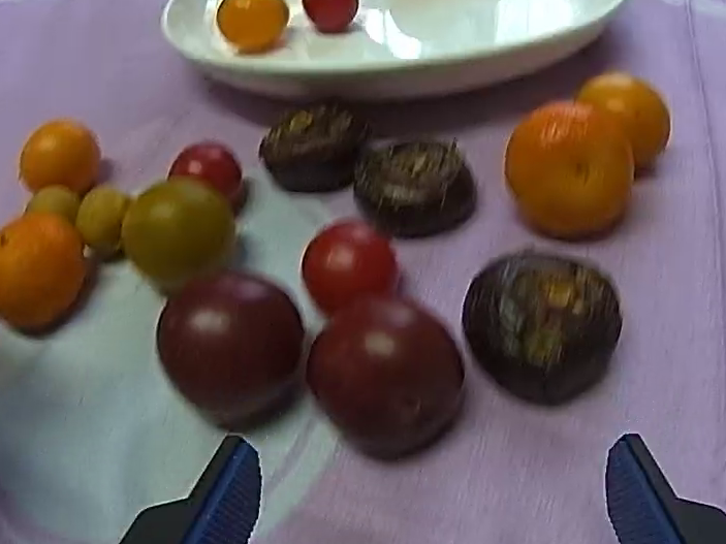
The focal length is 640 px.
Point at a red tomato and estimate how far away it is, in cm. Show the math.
Location: (348, 262)
Edges: (302, 278), (391, 248)
Span in the image = √((391 - 302)² + (278 - 248)²) = 94 px
Physical span ≈ 2.8 cm
Depth = focal length × physical span / span in the image = 640 × 2.8 / 94 = 19.1 cm
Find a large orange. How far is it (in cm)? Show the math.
Location: (572, 150)
Edges: (569, 102), (569, 237)
Span in the image = 237 - 102 = 135 px
Physical span ≈ 4.5 cm
Depth = focal length × physical span / span in the image = 640 × 4.5 / 135 = 21.3 cm
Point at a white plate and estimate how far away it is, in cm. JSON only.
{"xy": [480, 29], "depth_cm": 31.1}
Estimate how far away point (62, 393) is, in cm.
18.3
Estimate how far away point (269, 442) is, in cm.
17.0
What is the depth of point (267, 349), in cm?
16.0
